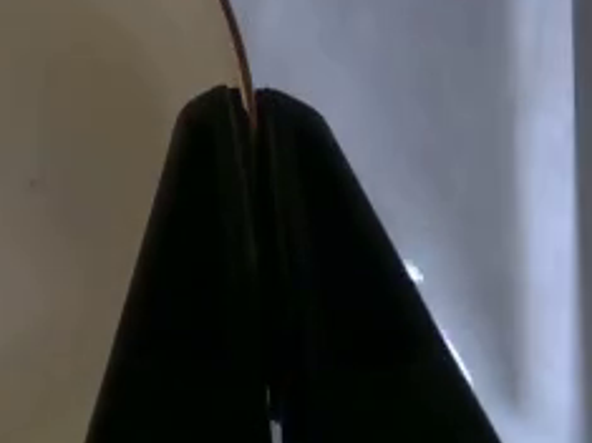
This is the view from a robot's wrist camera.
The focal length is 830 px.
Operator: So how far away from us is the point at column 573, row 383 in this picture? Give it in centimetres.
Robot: The range from the camera to the point at column 573, row 383 is 70.6cm.
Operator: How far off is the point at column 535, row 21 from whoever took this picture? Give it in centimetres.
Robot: The camera is separated from the point at column 535, row 21 by 64.4cm.
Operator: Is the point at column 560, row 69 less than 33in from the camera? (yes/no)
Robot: Yes
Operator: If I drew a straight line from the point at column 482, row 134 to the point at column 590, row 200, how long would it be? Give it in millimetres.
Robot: A string stretched from the point at column 482, row 134 to the point at column 590, row 200 would measure 139mm.
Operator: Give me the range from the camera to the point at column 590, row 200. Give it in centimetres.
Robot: From the viewpoint of this photo, the point at column 590, row 200 is 53.6cm away.
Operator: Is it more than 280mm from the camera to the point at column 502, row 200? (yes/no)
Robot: Yes
